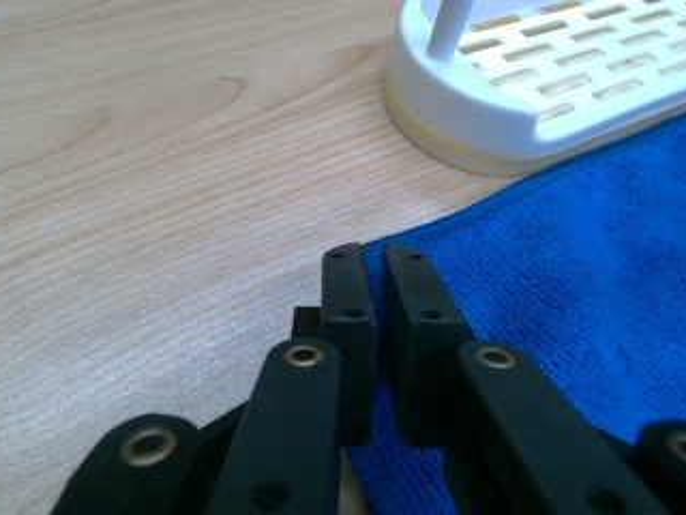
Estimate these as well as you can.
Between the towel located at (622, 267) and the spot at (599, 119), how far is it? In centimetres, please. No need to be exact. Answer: 5 cm
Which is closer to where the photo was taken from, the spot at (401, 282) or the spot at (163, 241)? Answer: The spot at (401, 282)
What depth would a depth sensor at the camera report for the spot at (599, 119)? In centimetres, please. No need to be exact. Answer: 14 cm
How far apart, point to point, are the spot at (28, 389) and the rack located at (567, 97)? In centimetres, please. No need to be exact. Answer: 16 cm
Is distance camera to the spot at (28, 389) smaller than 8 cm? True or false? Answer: False
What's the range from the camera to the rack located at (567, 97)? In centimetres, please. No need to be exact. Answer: 15 cm
